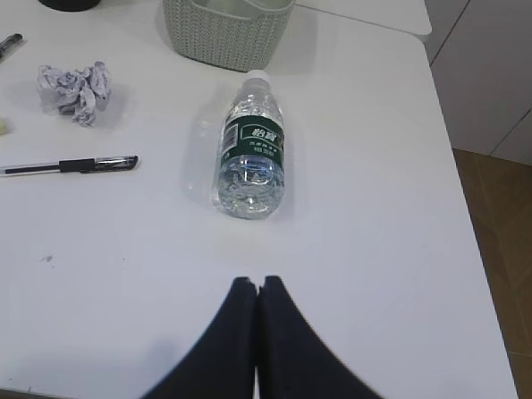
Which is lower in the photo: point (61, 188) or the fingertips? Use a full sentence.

The fingertips are lower in the photo.

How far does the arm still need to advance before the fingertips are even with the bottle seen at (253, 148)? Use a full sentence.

The approach-axis offset between the TCP and the bottle seen at (253, 148) is 275 mm.

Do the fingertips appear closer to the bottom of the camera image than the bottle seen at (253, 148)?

Yes.

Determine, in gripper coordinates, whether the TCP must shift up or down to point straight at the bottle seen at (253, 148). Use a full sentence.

For pointing at the bottle seen at (253, 148), the required vertical shift in the gripper frame is down.

